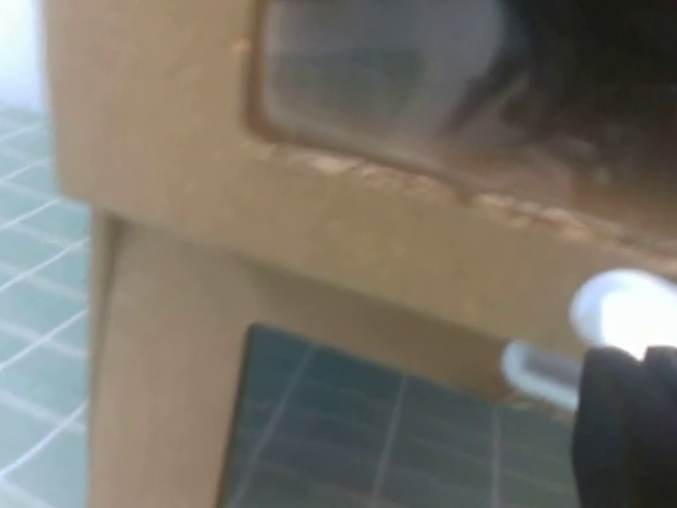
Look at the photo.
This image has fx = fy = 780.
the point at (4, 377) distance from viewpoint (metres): 0.32
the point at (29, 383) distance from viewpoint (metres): 0.32
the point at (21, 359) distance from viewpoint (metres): 0.33
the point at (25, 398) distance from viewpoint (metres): 0.31
